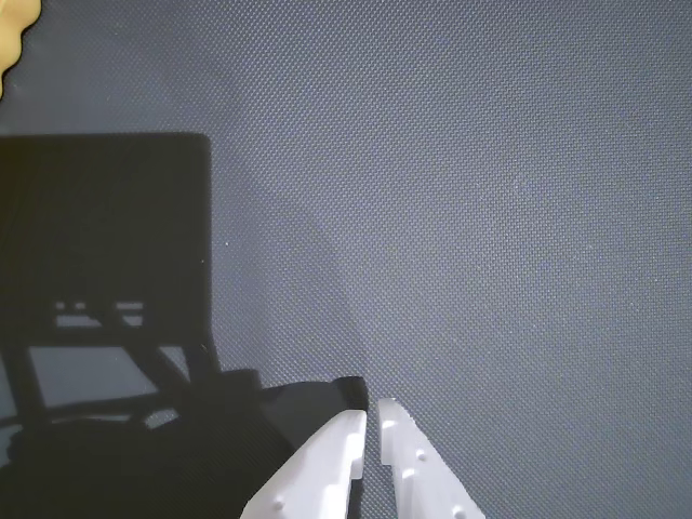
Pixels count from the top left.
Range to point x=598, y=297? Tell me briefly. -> 5.2 inches, roughly.
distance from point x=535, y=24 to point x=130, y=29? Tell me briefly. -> About 4.0 inches, straight-line.
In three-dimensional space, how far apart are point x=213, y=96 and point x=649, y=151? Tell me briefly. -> Roughly 4.1 inches in a straight line.
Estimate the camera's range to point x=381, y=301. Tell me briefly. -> 5.1 inches, roughly.
